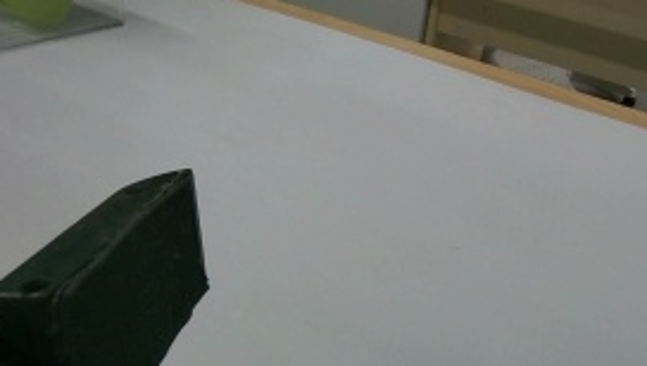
**Question:** Tell me the distance from the viewpoint to the spot at pixel (617, 143). [m]
**Answer:** ~0.335 meters

**Question:** Who is nearer to the camera, the spot at pixel (220, 303) or the spot at pixel (205, 122)?
**Answer:** the spot at pixel (220, 303)

**Question:** Which one is deeper in the image, the spot at pixel (431, 24) or the spot at pixel (357, 210)?
**Answer:** the spot at pixel (431, 24)

**Question:** Tell me how far into the scene the spot at pixel (481, 295) sits, measured from the camera. [m]
**Answer:** ~0.215 meters

